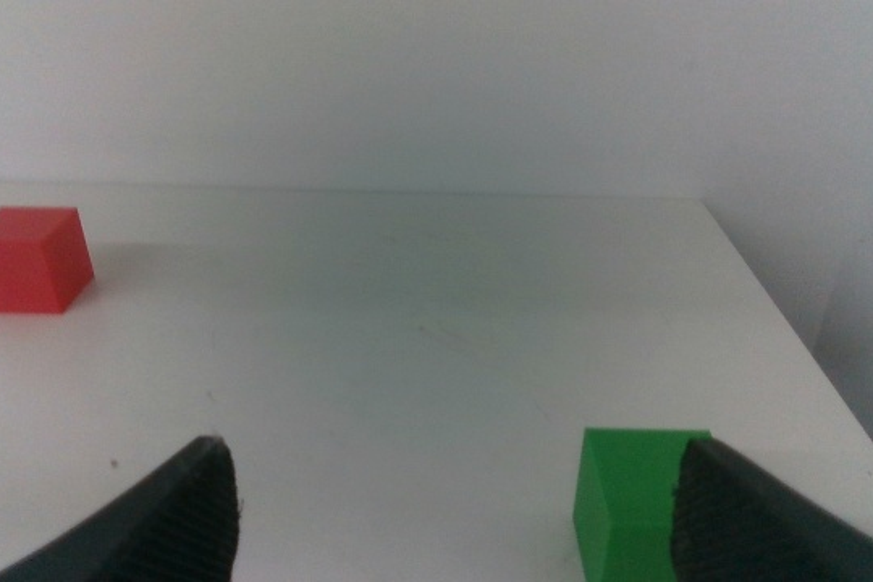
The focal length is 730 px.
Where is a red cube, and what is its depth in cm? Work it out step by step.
Pixel: (28, 257)
Opposite edges: (26, 207), (26, 314)
Span in the image = 314 − 207 = 107 px
True span ≈ 6.8 cm
Distance from the camera = focal length × true span / span in the image = 730 × 6.8 / 107 = 46.4 cm
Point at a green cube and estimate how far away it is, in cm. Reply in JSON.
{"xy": [639, 497], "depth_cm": 25.3}
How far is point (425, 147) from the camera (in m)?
0.63
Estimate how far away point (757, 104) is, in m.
0.59
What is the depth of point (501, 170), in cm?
63.3
